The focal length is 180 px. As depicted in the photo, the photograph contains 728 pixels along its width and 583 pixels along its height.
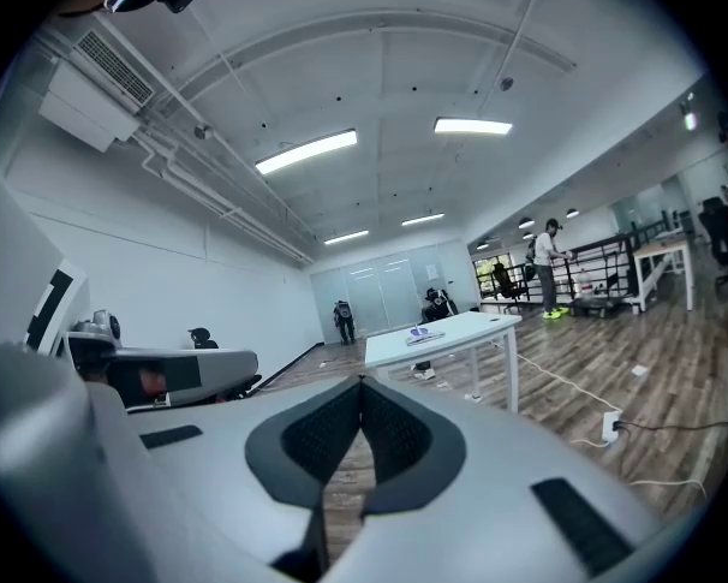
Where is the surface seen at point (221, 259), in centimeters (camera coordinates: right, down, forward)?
(-229.4, -52.6, 245.4)

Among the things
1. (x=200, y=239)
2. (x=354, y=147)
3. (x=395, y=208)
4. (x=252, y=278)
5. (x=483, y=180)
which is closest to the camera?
(x=200, y=239)

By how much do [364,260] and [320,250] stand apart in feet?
5.10

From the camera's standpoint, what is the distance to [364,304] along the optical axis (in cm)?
570.1

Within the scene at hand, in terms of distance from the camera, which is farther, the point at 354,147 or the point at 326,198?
the point at 326,198

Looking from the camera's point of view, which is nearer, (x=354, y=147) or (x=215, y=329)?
(x=215, y=329)

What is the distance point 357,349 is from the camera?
166.34 inches

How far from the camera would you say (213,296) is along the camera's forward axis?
2.16m

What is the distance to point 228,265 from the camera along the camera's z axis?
2.60 metres

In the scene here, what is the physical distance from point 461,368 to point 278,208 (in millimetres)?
4672

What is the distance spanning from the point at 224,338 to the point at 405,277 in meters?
4.91

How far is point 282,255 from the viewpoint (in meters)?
4.63

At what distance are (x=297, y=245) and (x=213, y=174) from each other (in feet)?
10.35

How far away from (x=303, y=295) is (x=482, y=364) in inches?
190.77

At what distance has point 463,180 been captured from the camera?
4269 mm

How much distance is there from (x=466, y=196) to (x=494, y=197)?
4.098 ft

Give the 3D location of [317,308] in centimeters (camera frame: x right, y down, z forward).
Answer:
(-152.2, 55.6, 584.4)

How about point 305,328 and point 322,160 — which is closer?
point 322,160

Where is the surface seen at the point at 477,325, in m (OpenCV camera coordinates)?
(0.665, 0.197, 0.957)

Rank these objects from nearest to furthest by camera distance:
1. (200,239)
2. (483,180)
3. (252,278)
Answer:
(200,239) → (252,278) → (483,180)

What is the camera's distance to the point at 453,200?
517.0 centimetres

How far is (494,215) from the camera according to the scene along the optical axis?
383.9cm

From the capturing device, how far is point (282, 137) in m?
2.04
